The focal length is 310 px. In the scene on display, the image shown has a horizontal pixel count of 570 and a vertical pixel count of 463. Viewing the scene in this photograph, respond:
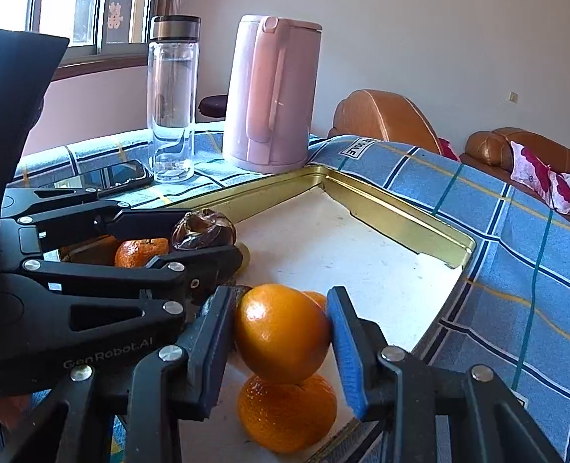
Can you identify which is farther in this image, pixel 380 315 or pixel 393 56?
pixel 393 56

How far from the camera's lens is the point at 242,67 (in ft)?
1.230

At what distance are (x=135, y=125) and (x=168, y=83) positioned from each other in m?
1.602

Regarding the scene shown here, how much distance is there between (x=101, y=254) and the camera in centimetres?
19.9

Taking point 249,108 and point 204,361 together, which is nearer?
point 204,361

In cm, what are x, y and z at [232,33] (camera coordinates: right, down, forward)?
(-41.5, -158.9, 206.5)

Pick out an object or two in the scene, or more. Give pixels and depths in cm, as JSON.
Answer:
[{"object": "orange", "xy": [281, 334], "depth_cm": 9.8}]

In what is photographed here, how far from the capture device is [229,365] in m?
0.166

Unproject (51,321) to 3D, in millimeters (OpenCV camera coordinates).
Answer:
(-70, 28, 69)

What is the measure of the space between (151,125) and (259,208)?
7.35 inches

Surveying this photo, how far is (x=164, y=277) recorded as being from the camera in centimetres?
11.6

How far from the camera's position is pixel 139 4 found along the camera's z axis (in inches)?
59.44

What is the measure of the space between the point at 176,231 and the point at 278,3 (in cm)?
248.5

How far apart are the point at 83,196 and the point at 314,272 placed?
7.24 inches

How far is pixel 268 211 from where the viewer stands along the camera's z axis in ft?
1.030

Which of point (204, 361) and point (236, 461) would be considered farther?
point (236, 461)

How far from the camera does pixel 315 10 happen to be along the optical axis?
1.917 metres

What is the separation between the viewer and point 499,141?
1.973 metres
